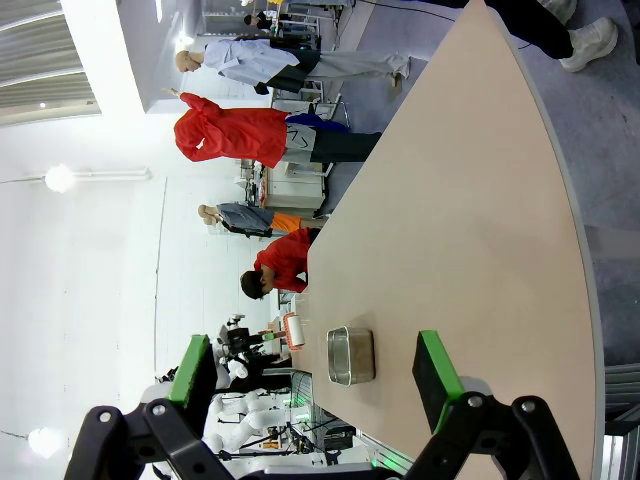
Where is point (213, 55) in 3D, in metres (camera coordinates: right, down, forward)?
(-0.733, -1.308, 2.161)

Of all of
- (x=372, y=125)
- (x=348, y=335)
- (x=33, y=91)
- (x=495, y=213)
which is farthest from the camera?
(x=33, y=91)

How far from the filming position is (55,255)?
4121 millimetres

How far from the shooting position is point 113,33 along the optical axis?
270.4 centimetres

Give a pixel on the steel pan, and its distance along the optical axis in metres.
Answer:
(350, 354), 0.689 metres

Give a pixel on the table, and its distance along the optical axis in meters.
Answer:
[460, 200], 0.442 meters

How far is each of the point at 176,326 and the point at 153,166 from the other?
2.357 m

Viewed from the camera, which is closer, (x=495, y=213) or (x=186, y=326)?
(x=495, y=213)

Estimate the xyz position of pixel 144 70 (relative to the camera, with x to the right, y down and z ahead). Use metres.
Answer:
(-2.083, -2.087, 3.573)

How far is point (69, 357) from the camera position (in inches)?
149.13

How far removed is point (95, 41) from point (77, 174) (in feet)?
8.187

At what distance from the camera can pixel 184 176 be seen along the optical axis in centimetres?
522.5

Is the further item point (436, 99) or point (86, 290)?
point (86, 290)

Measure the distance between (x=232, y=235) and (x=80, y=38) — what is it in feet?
11.208

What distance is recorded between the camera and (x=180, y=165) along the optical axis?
5.031 meters

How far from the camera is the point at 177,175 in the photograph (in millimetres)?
5189

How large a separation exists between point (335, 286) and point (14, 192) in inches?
225.87

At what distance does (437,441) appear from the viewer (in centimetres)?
8.5

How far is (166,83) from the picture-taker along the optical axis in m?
4.350
